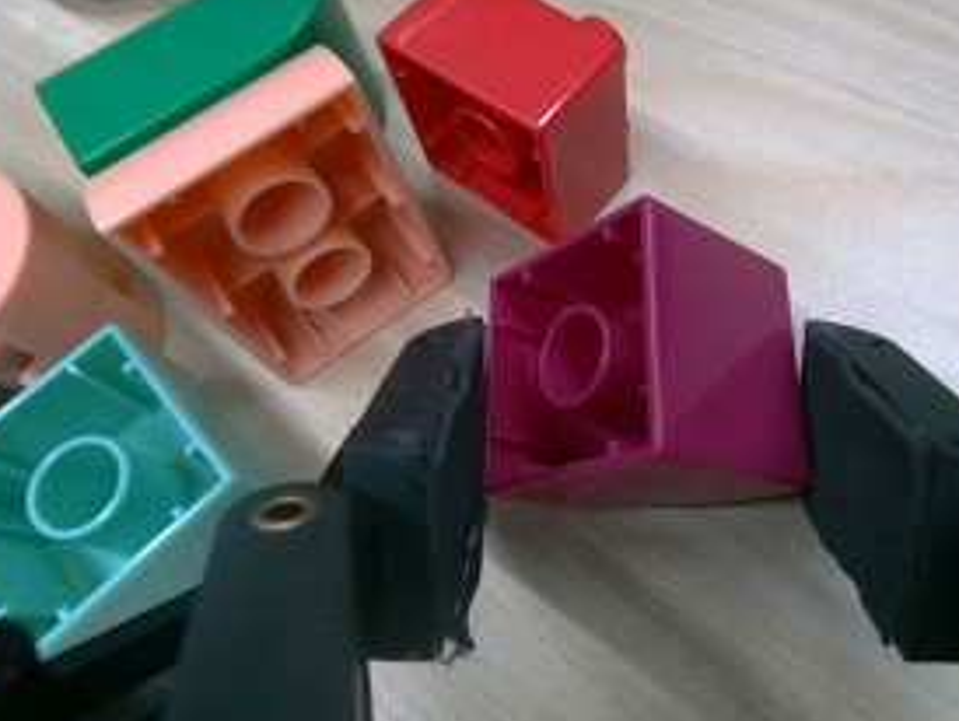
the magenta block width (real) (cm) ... 3.7
